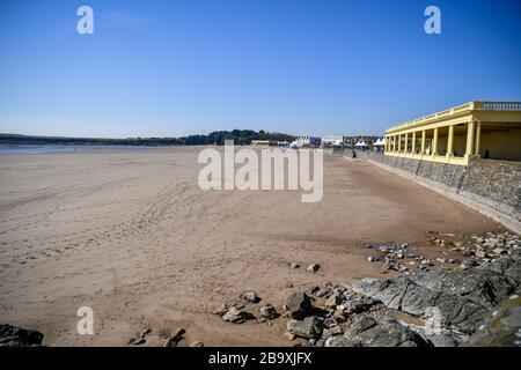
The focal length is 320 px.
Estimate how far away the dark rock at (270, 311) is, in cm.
588.7
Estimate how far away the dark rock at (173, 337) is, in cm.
515.2
